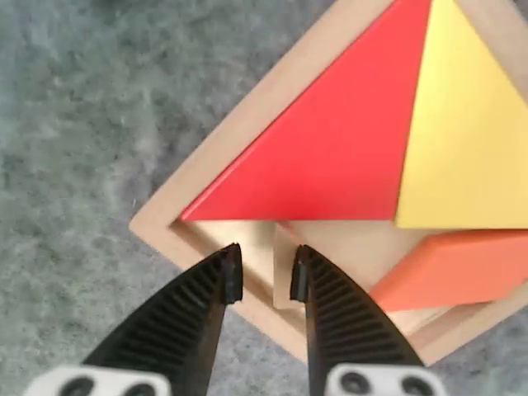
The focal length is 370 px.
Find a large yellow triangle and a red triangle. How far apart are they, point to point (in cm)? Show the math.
Large yellow triangle: pixel (464, 181), depth ≈ 11.4 cm
Red triangle: pixel (327, 161), depth ≈ 11.1 cm
Gap in the image plane ≈ 4.3 cm
Depth gap = 11.4 − 11.1 = 0.3 cm
Straight-line distance = √(gap in the image plane² + depth gap²) = √(4.3² + 0.3²) = 4.3 cm
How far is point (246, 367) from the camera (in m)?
0.16
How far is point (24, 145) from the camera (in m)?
0.12
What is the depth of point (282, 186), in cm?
11.5
